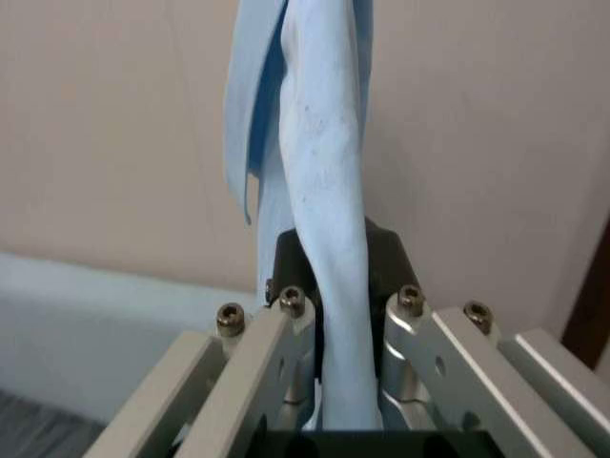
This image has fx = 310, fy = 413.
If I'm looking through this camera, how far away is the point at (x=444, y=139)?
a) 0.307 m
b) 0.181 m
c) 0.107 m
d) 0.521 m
d

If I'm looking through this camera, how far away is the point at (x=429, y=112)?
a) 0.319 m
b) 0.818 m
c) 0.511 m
c

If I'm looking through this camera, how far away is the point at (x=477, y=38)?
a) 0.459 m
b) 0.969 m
a

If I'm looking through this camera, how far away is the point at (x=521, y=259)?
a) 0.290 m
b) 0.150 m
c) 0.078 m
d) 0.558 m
d

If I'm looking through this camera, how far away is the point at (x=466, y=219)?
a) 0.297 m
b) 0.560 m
b

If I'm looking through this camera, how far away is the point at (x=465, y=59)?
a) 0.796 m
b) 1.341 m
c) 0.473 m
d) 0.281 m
c

